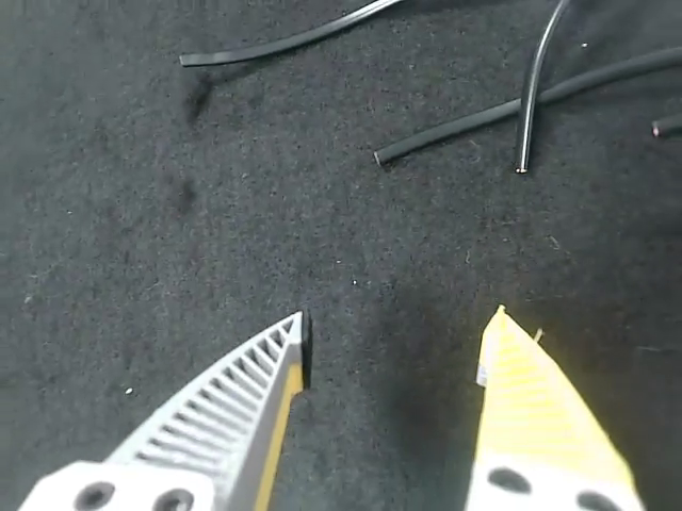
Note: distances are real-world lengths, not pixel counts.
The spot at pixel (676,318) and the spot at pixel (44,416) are 21.3 cm apart.
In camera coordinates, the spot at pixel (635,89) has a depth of 15.4 cm.
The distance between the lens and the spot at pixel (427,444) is 14.4 cm.
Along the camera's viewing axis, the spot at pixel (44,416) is 18.2 cm out.
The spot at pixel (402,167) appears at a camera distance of 16.9 cm.
